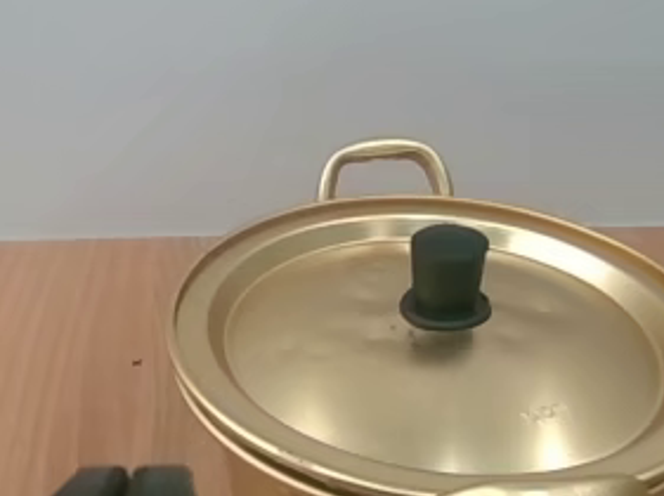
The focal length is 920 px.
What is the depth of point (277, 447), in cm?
23.3
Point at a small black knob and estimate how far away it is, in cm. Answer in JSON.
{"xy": [445, 301], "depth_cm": 27.2}
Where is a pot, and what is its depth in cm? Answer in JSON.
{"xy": [454, 393], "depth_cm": 25.1}
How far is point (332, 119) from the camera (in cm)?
46.4
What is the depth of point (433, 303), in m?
0.274
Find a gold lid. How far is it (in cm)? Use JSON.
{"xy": [596, 372], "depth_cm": 26.3}
